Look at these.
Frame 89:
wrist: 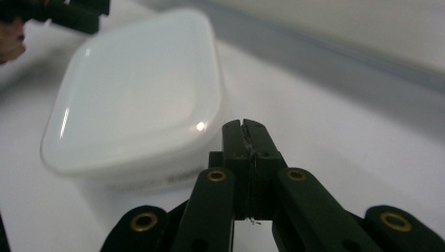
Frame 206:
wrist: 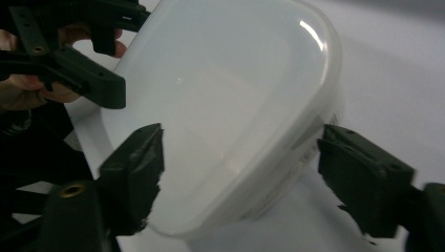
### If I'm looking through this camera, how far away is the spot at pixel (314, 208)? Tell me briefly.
Estimated at 13.0 centimeters.

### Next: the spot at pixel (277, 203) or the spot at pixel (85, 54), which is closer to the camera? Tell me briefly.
The spot at pixel (277, 203), it seems.

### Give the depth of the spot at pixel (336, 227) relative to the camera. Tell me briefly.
Looks like 12.1 centimeters.

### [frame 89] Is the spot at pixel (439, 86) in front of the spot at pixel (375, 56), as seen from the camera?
yes

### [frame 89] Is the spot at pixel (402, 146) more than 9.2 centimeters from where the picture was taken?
yes

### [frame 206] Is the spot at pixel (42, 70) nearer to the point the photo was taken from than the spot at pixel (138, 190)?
no

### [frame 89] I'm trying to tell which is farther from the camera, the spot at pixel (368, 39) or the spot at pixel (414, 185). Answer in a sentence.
That would be the spot at pixel (368, 39).

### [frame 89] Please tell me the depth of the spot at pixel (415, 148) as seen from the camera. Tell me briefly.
Estimated at 14.5 centimeters.

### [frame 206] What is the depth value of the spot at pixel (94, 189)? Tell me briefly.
Depth: 6.8 centimeters.

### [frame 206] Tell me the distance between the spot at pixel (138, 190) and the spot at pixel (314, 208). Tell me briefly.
Looks like 10.1 centimeters.

